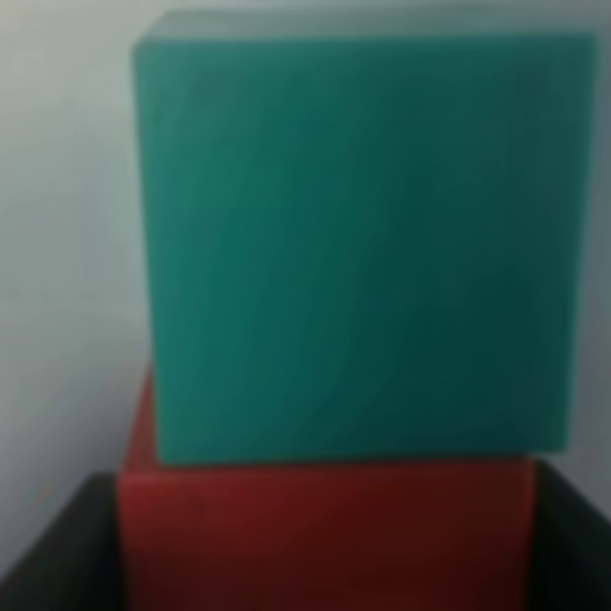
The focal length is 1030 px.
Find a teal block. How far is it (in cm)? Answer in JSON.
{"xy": [360, 233], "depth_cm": 9.4}
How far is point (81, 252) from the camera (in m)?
0.127
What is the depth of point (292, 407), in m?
0.100
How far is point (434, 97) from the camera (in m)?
0.091
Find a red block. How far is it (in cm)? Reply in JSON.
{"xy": [323, 554], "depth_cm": 10.4}
